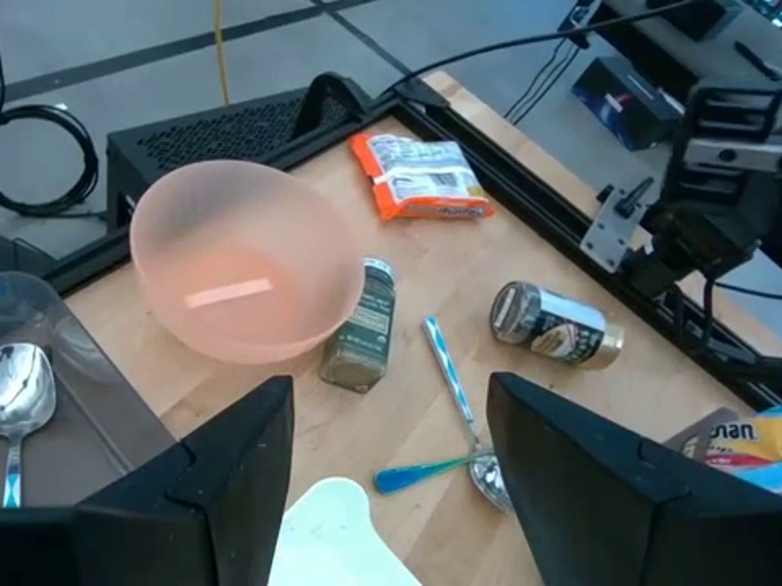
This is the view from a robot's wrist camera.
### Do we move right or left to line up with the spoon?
left

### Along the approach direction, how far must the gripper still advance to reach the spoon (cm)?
17.4 cm

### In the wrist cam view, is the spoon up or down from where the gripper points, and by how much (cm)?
down: 10.7 cm

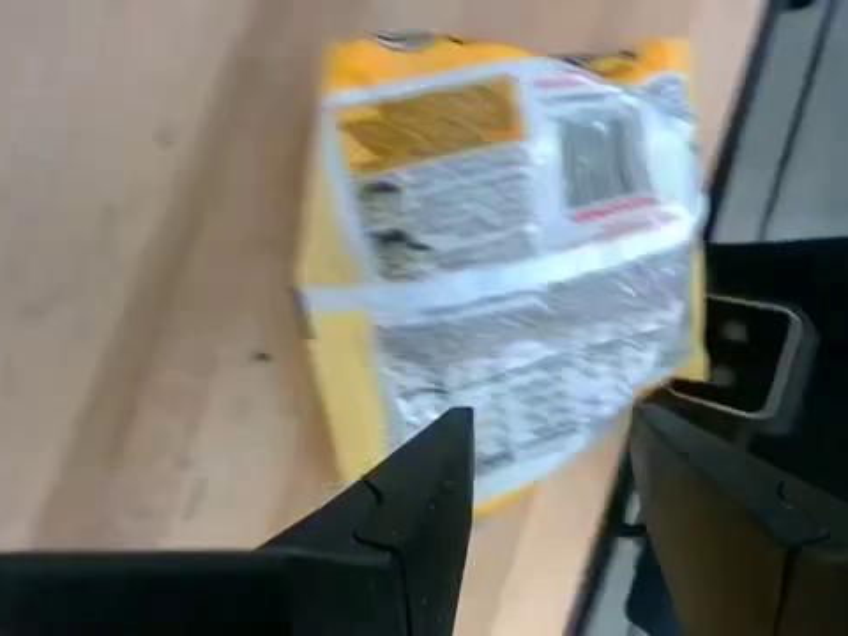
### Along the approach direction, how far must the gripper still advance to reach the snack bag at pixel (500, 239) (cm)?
2.9 cm

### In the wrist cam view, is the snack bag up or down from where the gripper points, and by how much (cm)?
up: 3.0 cm

